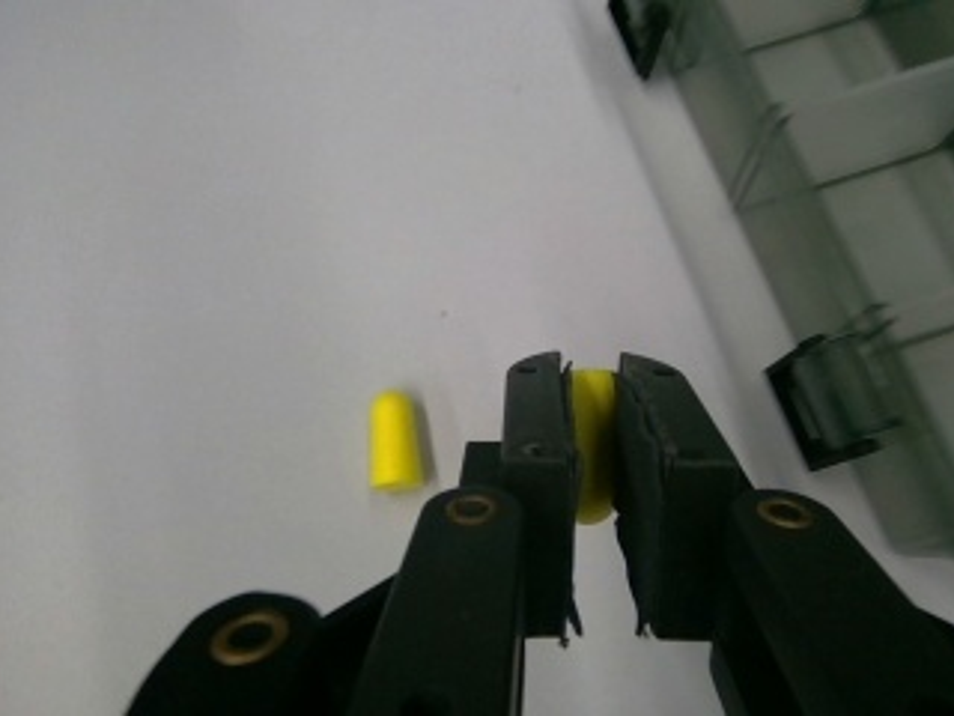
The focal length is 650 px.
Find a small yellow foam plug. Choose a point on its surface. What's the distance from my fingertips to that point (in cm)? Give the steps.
Where the fingertips would meet: at (575, 395), depth: about 11.2 cm
Small yellow foam plug: at (594, 434), depth: about 9.1 cm
Ahead = object depth - fingertip depth = 9.1 - 11.2 = -2.1 cm
Right of the fingertips: about 0.1 cm
Down from the fingertips: about 0.4 cm
Straight-line distance = sqrt(ahead^2 + right^2 + down^2) = sqrt((-2.1)^2 + 0.1^2 + 0.4^2) = 2.1 cm
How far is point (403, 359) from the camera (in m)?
0.173
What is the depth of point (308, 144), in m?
0.194
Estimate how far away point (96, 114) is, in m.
0.202
